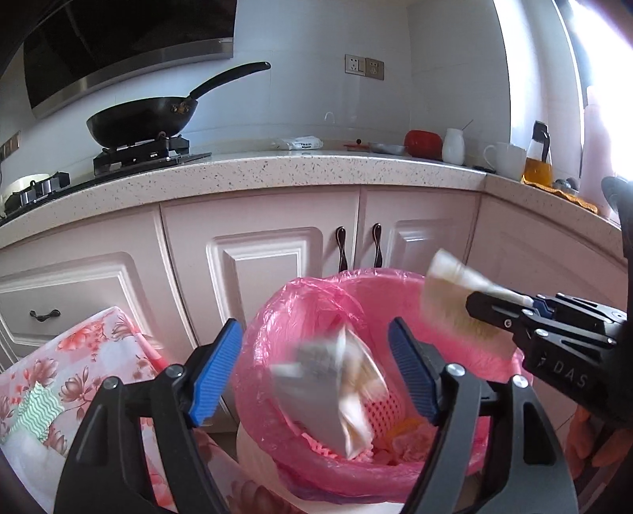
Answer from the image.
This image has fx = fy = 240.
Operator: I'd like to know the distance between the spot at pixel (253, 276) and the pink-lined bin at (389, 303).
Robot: ~0.201 metres
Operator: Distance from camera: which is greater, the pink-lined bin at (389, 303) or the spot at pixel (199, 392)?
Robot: the pink-lined bin at (389, 303)
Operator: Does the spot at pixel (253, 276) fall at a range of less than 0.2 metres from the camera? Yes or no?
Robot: no
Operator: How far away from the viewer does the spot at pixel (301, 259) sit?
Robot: ~0.376 metres
